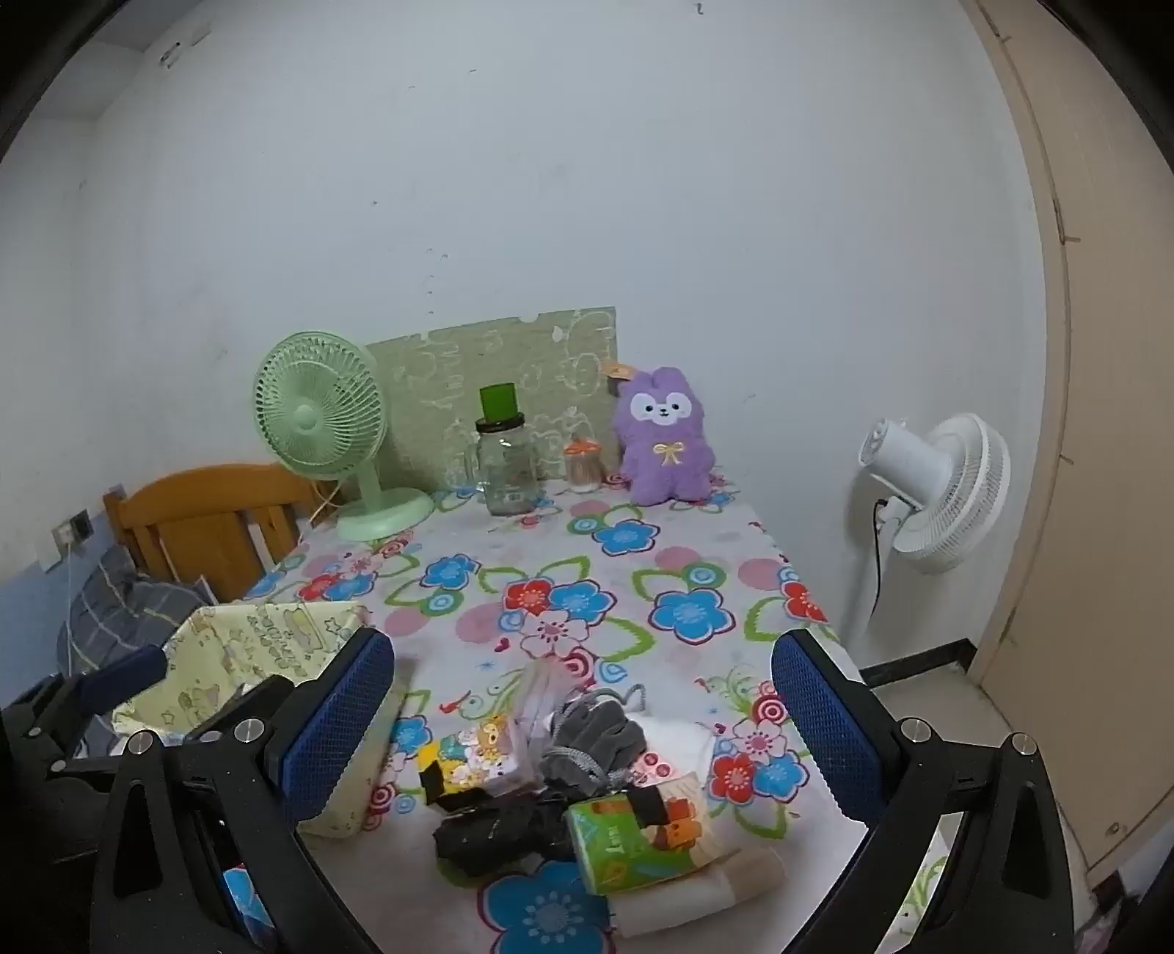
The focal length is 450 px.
Sliding the plush rabbit toward the floor fan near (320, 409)? Push it left or right, as the camera sees it?
left
If the image were mirrored left to right before planning, on which side, left or right, would the floor fan appear?
right
